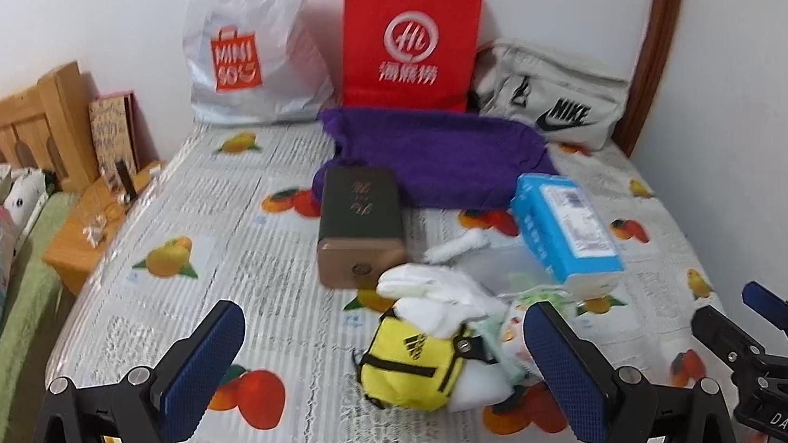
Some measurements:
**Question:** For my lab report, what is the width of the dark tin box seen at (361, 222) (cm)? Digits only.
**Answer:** 7.8

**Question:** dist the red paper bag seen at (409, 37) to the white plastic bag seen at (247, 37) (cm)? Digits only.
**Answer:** 25.9

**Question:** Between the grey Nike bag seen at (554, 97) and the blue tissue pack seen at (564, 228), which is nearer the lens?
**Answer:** blue tissue pack

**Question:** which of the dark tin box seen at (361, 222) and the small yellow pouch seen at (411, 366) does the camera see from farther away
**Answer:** dark tin box

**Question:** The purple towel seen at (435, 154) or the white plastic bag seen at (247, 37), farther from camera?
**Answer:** purple towel

